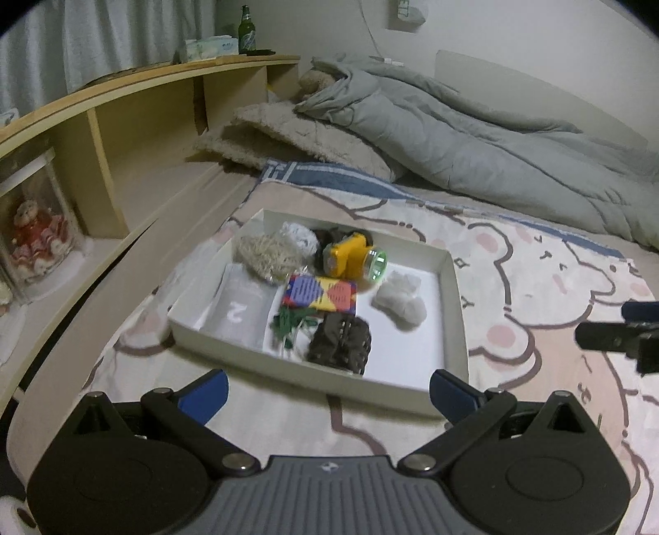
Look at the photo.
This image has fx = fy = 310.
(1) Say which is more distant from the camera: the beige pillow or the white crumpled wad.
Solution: The beige pillow is further.
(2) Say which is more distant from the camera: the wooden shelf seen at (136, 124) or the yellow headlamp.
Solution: The wooden shelf is further.
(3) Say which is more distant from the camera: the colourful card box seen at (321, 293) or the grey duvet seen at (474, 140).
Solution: The grey duvet is further.
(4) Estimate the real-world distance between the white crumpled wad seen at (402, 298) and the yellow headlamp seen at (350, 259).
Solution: 9.0 centimetres
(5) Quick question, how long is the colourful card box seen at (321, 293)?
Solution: It's about 8.8 centimetres long.
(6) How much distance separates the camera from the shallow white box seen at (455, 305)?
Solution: 37.5 centimetres, roughly.
